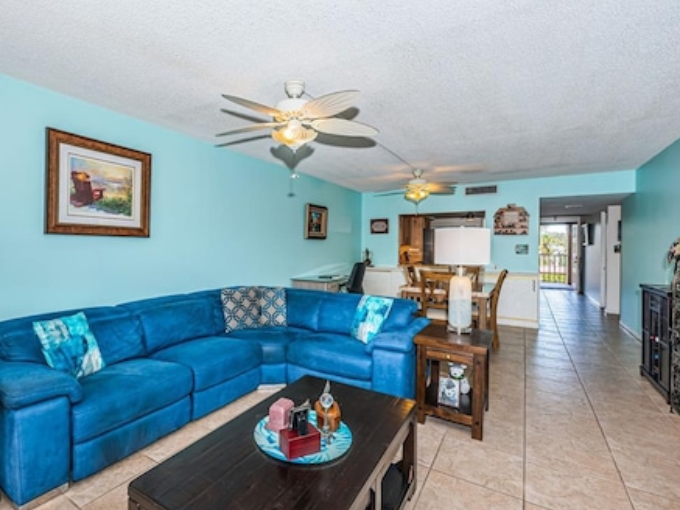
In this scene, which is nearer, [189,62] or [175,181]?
[189,62]

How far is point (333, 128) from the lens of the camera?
2346mm

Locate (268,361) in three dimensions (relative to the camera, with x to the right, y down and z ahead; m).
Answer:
(-0.69, 0.96, 3.33)

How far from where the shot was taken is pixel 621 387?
12.8 ft

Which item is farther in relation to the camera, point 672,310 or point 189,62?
point 672,310

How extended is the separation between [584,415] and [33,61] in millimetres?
4656

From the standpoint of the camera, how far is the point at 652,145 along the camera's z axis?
455 cm

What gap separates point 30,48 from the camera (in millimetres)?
1813

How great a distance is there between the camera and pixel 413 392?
309 cm

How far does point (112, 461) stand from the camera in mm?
2048

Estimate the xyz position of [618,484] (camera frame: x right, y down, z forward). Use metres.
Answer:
(1.50, 1.27, 2.38)

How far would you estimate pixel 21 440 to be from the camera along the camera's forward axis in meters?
1.62

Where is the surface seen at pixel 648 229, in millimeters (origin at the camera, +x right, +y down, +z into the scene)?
(3791, -354, 5287)

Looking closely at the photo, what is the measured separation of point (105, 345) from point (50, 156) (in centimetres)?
145

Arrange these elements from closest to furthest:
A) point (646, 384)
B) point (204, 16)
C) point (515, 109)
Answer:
1. point (204, 16)
2. point (515, 109)
3. point (646, 384)

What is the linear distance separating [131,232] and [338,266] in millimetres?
4344

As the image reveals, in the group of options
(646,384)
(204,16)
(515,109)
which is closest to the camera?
(204,16)

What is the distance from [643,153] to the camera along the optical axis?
4891 millimetres

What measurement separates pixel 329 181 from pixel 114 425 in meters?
4.95

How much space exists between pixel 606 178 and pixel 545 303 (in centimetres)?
364

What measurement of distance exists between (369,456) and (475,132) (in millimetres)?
3221

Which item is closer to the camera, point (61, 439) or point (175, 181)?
point (61, 439)

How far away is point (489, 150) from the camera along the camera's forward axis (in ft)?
14.7
